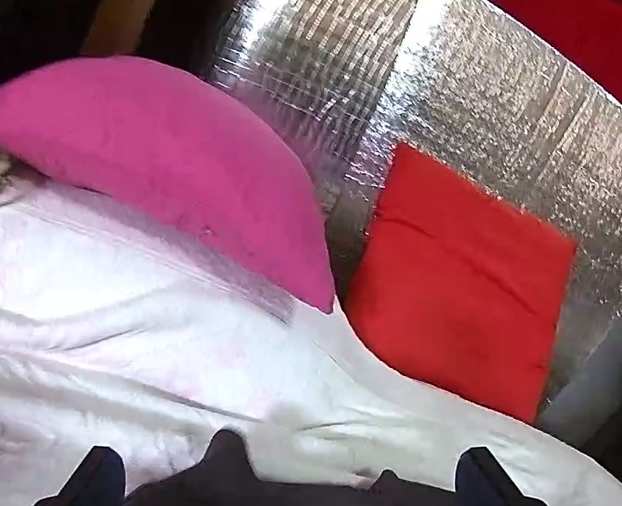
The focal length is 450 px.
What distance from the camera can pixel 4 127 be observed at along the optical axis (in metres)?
0.350

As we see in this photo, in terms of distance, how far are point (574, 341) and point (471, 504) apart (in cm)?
93.8

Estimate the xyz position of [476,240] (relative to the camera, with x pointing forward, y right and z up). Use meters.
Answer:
(0.740, 0.284, 0.028)

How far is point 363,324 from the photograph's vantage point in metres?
0.634

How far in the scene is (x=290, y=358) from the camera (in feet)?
1.338

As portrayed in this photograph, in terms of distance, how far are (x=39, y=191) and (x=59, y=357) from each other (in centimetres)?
18.0

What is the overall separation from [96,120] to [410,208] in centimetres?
52.3

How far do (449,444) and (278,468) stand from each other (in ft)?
0.733

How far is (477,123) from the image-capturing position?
76.3 cm

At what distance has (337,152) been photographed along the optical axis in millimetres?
811

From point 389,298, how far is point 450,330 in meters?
0.108

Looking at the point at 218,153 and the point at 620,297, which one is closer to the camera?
the point at 218,153

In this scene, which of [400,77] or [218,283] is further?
[400,77]

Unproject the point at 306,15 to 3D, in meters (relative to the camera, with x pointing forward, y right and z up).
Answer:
(0.733, -0.002, 0.432)

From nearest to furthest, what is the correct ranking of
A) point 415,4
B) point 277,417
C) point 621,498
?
point 277,417 < point 621,498 < point 415,4

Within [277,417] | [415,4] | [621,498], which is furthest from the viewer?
[415,4]

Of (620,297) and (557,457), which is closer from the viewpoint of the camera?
(557,457)

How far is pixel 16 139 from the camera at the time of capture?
1.165 ft

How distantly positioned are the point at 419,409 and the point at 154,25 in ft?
2.214

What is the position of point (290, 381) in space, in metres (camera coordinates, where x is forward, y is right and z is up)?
(0.394, -0.019, -0.116)

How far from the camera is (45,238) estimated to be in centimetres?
37.3

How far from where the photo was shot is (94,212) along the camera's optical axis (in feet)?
1.343

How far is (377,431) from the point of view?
41.3 centimetres
